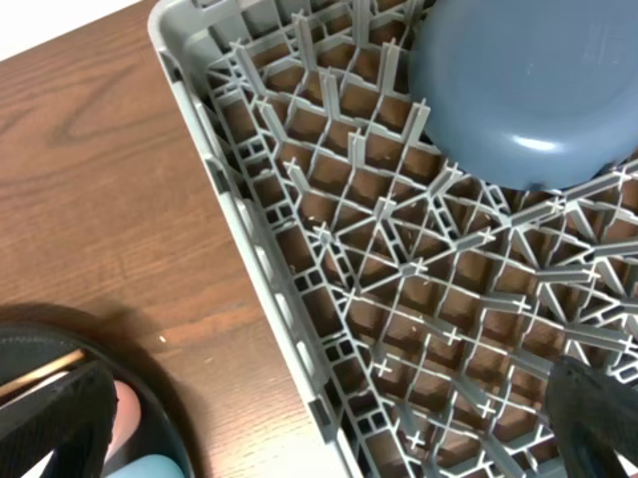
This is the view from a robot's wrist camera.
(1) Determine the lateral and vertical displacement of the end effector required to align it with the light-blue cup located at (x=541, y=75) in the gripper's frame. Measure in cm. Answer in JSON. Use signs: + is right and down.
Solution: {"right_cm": 14.9, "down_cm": -5.0}
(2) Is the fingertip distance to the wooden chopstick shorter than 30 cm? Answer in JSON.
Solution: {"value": false}
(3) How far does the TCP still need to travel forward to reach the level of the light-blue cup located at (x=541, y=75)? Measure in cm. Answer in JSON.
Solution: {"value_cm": 25.0}
